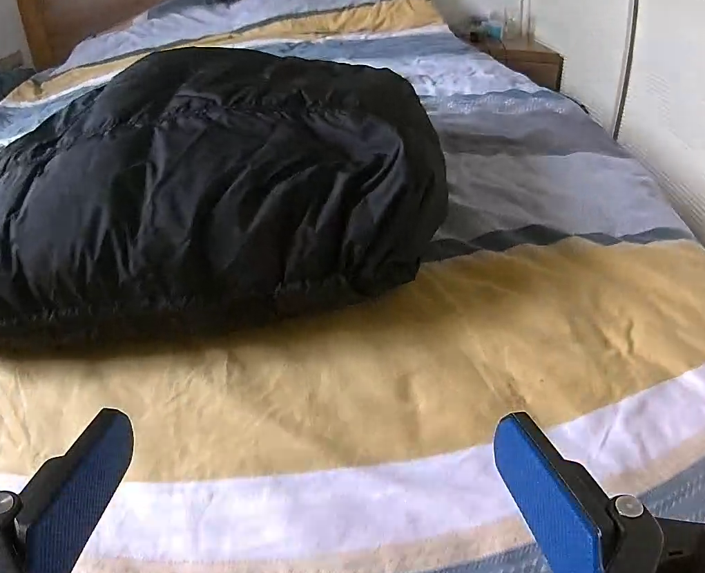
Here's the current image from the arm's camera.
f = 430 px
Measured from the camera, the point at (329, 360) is 11.7 inches away.
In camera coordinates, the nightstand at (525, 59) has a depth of 56.6 inches.
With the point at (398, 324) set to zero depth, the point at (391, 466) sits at -3.2 inches.
